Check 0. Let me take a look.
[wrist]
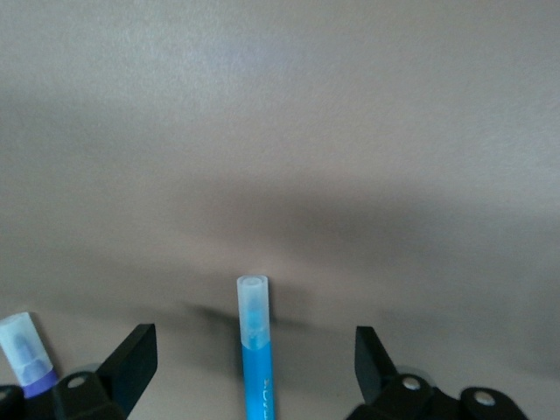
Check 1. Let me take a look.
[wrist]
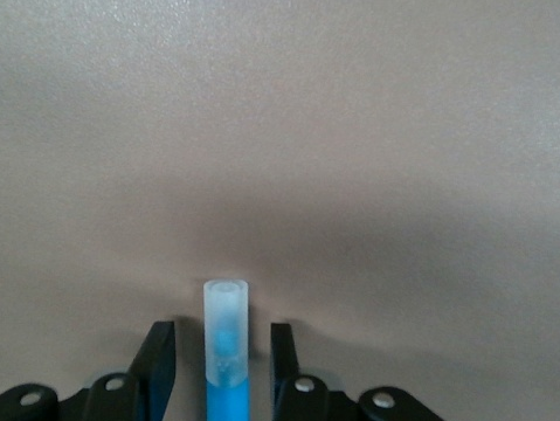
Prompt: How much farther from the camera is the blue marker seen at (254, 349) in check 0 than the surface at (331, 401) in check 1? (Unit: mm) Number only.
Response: 55

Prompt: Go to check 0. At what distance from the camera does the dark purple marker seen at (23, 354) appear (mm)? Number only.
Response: 179

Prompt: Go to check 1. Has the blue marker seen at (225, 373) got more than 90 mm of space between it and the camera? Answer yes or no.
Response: yes

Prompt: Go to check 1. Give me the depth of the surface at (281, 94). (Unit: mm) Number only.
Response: 153

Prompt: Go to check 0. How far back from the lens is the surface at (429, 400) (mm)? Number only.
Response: 98

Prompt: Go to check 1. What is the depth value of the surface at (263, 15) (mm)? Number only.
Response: 147

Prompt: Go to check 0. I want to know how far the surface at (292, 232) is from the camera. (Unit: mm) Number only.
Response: 171

